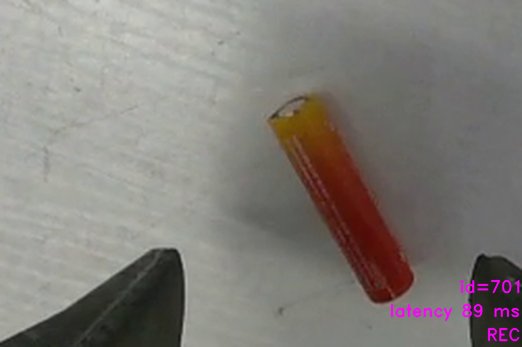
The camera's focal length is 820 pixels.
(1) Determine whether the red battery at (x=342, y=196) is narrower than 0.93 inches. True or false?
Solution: True
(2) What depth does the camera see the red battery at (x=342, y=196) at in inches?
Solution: Approx. 6.0 inches
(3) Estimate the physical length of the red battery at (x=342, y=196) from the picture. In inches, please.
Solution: Approx. 1.7 inches
